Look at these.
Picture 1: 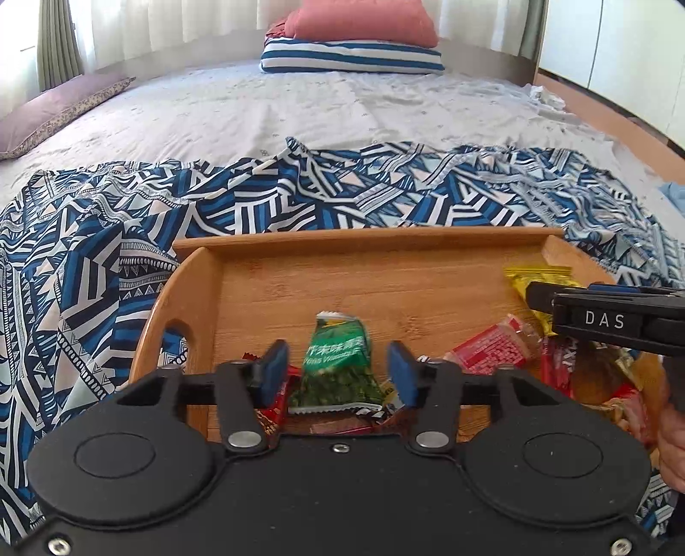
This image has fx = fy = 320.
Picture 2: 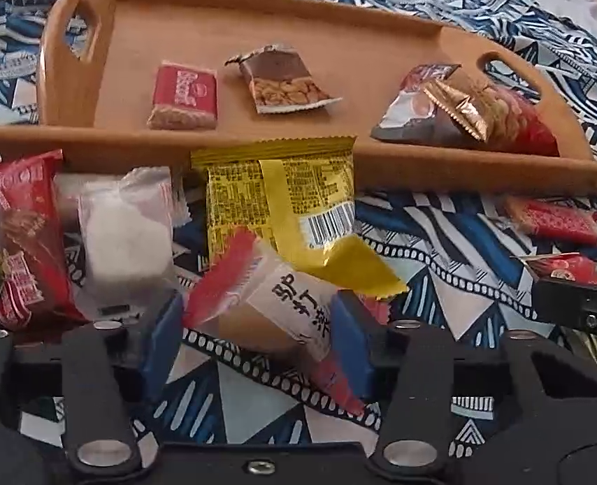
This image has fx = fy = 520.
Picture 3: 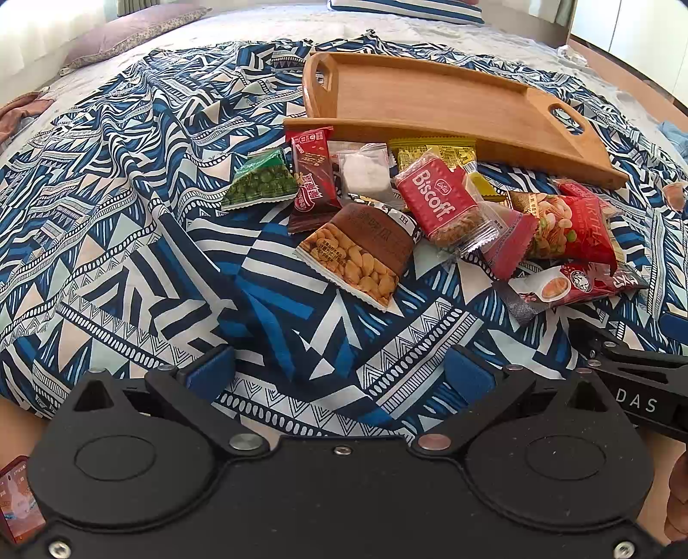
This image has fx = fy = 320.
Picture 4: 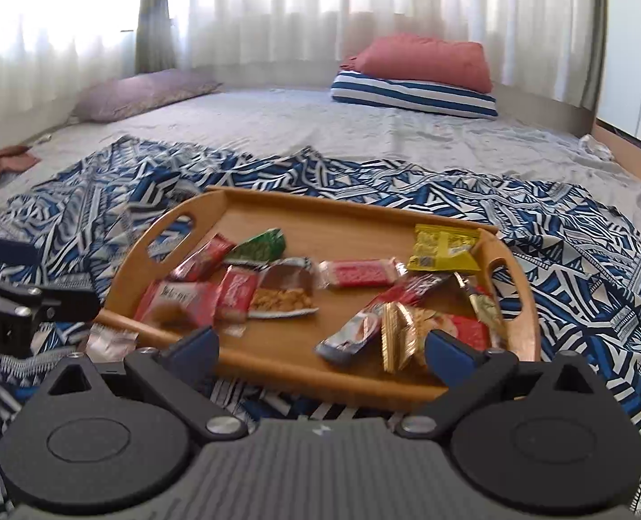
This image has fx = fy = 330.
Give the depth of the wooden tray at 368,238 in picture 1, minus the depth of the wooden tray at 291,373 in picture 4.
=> 4.9 cm
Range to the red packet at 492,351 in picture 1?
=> around 18.6 cm
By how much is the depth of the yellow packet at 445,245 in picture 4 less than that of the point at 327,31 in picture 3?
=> 28.5 cm
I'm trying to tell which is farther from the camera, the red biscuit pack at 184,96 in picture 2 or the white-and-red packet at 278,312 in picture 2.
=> the red biscuit pack
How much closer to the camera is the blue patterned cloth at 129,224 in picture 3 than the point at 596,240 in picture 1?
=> 9.1 cm
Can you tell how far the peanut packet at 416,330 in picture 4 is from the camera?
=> around 21.3 cm
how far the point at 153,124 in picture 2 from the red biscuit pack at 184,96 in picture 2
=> around 2.6 cm
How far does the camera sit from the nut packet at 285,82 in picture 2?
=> around 30.1 cm
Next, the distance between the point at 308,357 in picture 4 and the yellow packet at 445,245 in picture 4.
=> around 19.1 cm
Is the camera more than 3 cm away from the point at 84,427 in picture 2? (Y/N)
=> Y
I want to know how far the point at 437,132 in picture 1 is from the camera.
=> around 50.3 cm
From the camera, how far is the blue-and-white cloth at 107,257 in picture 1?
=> around 21.8 cm
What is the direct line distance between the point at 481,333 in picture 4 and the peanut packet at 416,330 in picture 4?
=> around 4.9 cm
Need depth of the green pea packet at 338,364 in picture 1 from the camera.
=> around 15.8 cm
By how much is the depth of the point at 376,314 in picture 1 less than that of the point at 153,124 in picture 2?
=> 3.9 cm
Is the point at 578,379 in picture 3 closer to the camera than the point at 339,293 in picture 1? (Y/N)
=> Y
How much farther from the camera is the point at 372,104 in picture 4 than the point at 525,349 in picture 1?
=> 92.6 cm
